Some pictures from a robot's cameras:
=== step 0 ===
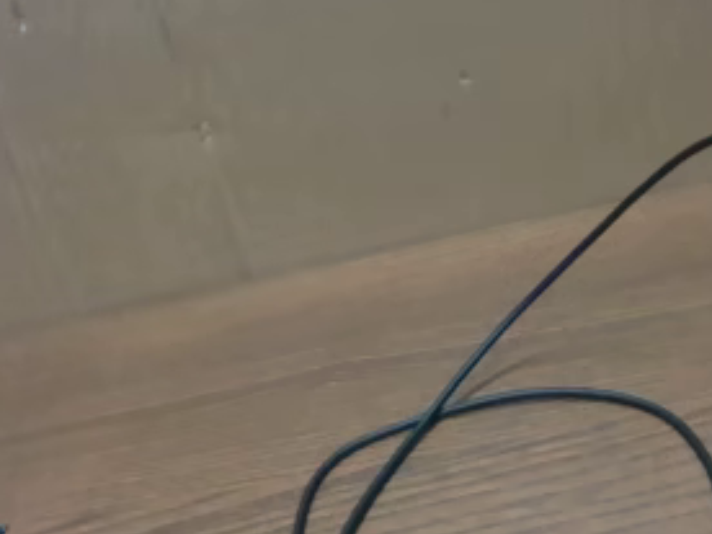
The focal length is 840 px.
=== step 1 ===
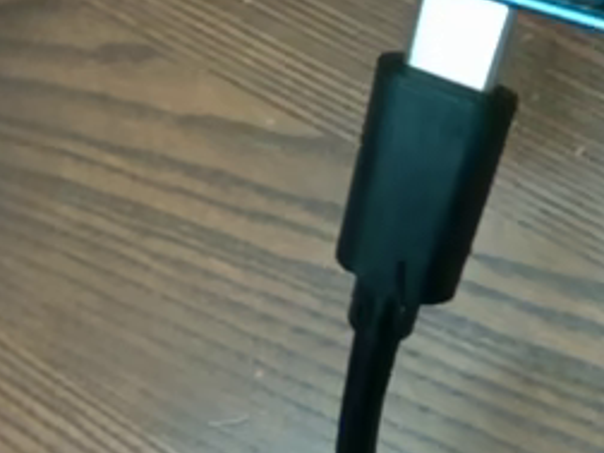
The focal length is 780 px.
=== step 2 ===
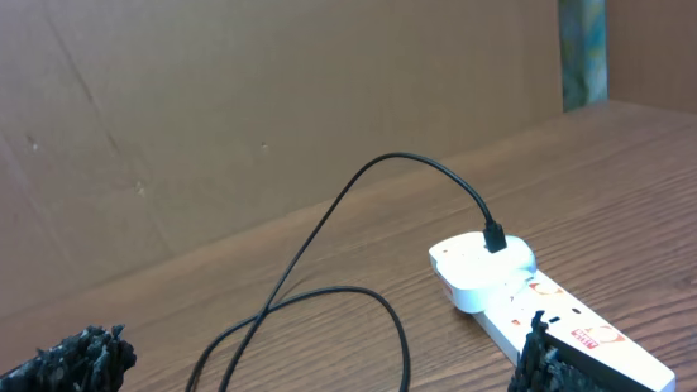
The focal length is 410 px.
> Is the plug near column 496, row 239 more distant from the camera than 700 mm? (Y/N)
N
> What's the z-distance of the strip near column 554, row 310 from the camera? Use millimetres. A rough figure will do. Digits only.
294
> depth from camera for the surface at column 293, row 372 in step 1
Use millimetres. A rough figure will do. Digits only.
259
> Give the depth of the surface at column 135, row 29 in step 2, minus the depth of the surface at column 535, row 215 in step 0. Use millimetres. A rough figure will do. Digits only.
-111
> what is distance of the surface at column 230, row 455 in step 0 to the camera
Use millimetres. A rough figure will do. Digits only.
454
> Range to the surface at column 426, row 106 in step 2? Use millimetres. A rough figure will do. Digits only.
632
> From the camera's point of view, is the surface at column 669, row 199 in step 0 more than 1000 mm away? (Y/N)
N
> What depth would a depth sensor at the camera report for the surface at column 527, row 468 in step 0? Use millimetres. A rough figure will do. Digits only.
379
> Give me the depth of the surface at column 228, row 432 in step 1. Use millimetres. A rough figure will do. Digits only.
267
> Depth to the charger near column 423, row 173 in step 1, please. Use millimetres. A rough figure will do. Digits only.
82
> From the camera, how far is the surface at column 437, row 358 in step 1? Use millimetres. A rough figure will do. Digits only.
244
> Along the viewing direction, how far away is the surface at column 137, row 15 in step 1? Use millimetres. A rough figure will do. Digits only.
283
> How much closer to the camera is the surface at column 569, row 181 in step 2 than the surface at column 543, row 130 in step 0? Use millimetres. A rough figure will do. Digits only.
102
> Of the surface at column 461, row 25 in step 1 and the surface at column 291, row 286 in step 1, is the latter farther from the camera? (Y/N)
Y
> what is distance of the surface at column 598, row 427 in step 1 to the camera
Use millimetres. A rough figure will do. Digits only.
227
